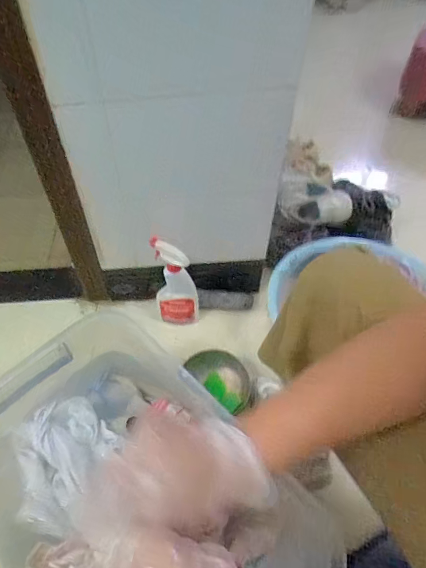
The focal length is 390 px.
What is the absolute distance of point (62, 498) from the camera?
1.745 feet

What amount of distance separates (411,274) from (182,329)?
0.515 m

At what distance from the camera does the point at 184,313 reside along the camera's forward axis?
2.903ft

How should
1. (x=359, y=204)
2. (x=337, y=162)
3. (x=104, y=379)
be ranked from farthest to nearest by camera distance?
(x=337, y=162), (x=359, y=204), (x=104, y=379)

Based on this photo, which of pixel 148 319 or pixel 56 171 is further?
pixel 148 319

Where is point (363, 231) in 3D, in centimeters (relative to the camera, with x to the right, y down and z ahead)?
(39.9, -14.2, 108.8)

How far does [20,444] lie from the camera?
1.854ft

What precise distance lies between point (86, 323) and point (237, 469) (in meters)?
0.391

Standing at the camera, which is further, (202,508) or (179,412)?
(179,412)

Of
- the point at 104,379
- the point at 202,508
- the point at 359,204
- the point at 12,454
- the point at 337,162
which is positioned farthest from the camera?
the point at 337,162

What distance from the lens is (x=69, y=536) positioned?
0.516 meters

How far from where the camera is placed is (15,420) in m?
0.582

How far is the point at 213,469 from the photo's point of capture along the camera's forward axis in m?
0.280

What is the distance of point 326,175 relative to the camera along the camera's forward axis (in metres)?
1.176

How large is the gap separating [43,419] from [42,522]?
0.465ft

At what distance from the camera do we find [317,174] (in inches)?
45.95

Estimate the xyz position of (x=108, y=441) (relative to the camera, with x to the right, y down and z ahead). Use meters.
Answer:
(-0.158, 0.236, 0.571)

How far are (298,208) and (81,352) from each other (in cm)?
64.3

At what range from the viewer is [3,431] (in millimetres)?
568

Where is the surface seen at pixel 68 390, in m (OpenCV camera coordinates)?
(-0.238, 0.175, 0.620)

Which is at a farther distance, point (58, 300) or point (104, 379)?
point (58, 300)

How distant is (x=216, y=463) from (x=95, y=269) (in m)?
0.683

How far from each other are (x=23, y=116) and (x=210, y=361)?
566mm
